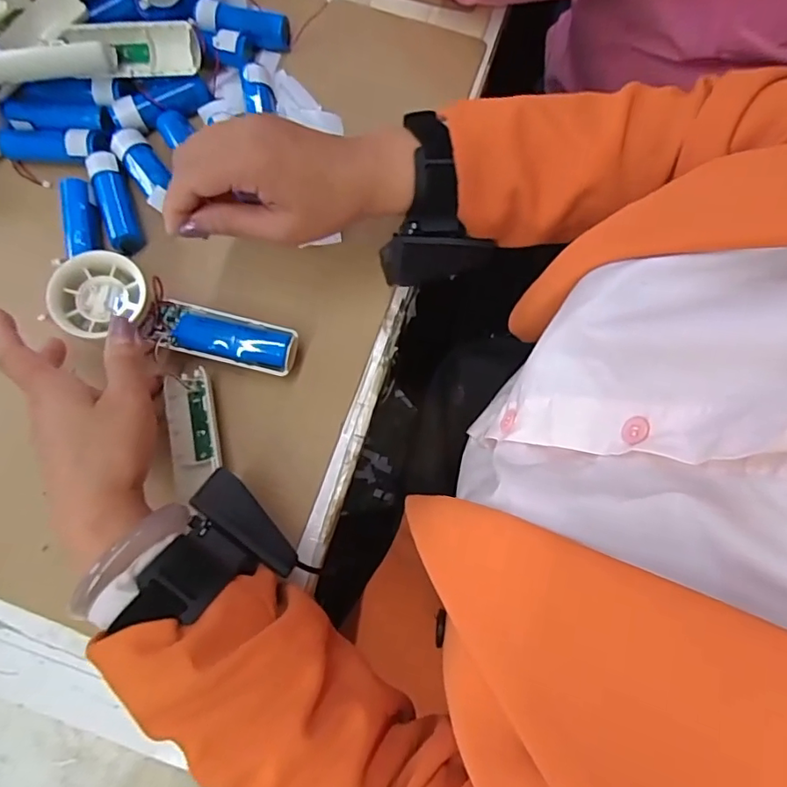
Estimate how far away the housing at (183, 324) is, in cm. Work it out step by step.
Edge pixels: (46, 285), (297, 334)
Physical size ≈ 16.8 cm
Size in pixels = √((297 - 46)² + (334 - 285)²) = 256 px
Focal length ≈ 540 px
Distance = focal length · physical size / size in pixels = 540 · 16.8 / 256 = 35.4 cm
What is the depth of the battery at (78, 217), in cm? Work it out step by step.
Edge pixels: (75, 177), (84, 252)
Physical size ≈ 5.5 cm
Size in pixels = √((84 - 75)² + (252 - 177)²) = 76 px
Distance = focal length · physical size / size in pixels = 540 · 5.5 / 76 = 39.1 cm
